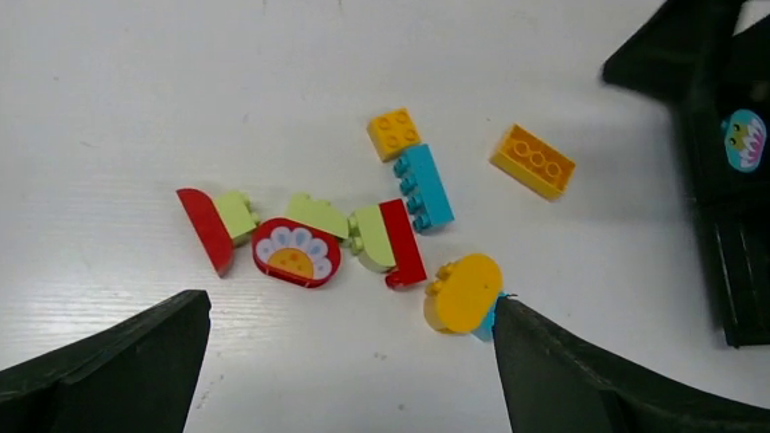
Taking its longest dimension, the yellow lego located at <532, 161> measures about 6.7 cm.
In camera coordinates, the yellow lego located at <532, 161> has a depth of 43.4 cm.
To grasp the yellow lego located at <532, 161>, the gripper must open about 3.9 cm.
